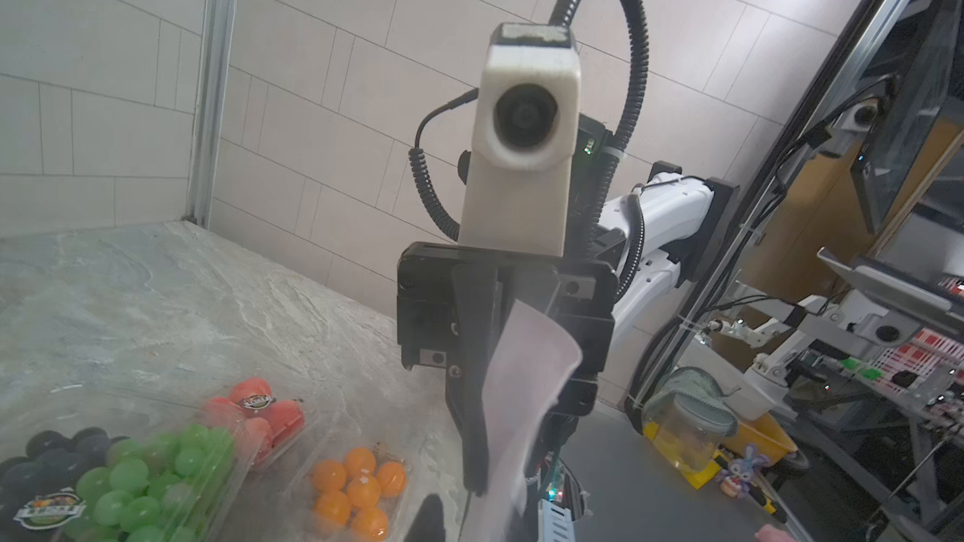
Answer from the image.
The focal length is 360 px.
Current distance from fingertips to the large grape box at column 135, row 492? 254 mm.
Along the approach axis only, how far from the fingertips to the red box at column 269, row 424? 195 mm.
Is the red box at column 269, row 424 left or right of the robot hand? Left.
